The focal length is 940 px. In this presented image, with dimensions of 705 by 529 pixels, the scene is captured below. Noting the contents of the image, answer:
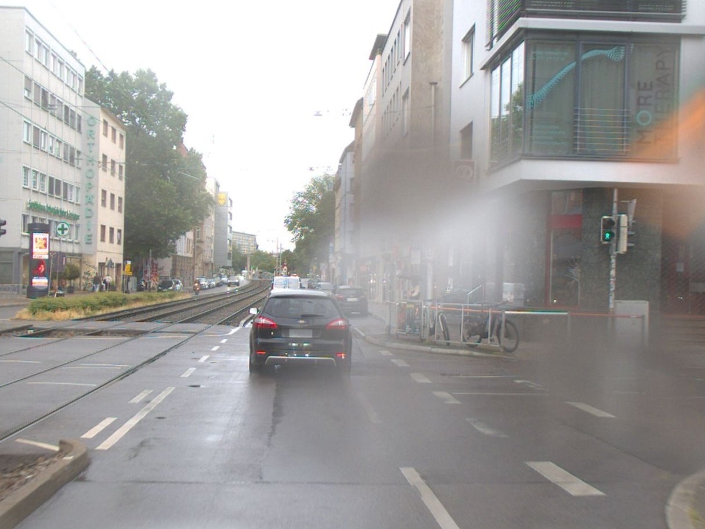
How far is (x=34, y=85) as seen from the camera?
7012 cm

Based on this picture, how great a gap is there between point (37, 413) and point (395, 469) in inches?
201

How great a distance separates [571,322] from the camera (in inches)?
936

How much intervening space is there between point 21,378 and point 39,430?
5505 millimetres

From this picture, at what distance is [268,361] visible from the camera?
601 inches

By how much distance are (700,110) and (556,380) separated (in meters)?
9.50

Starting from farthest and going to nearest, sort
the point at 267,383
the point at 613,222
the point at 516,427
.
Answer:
the point at 613,222
the point at 267,383
the point at 516,427

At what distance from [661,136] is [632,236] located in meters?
2.53

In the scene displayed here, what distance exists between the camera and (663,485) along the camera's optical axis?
24.4ft

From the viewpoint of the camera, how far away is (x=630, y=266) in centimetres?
2340

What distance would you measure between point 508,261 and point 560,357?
7756 millimetres

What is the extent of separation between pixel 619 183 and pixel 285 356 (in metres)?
11.3

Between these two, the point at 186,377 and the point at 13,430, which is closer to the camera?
the point at 13,430

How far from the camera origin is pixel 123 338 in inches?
983

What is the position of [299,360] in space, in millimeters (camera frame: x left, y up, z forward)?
(873, -1494, 15268)

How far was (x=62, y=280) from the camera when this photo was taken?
74.5 m

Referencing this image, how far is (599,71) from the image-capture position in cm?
2278

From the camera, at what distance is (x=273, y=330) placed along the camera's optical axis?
15.5 metres

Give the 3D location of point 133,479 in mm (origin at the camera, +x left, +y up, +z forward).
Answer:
(1786, -1671, 7568)

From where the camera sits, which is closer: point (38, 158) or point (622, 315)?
point (622, 315)

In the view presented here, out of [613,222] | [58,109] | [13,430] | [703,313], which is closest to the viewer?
[13,430]

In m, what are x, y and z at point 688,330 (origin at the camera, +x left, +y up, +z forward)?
(-8.29, -1.54, 23.37)

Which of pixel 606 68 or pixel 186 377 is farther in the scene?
pixel 606 68
